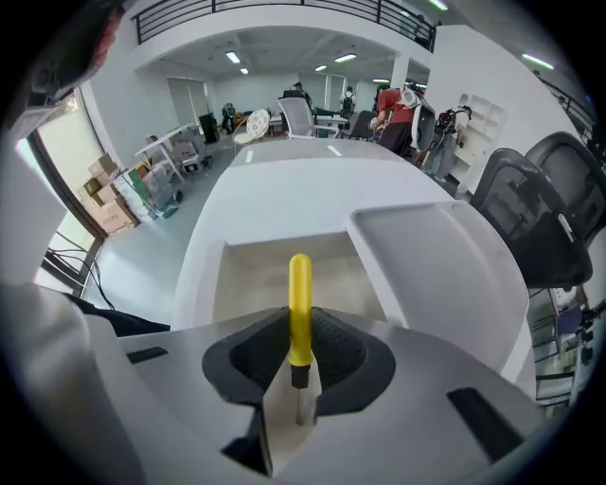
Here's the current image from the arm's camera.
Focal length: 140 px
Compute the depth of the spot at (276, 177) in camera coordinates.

33.2 centimeters

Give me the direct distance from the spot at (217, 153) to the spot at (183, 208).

191.1 centimeters

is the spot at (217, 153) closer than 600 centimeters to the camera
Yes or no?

yes

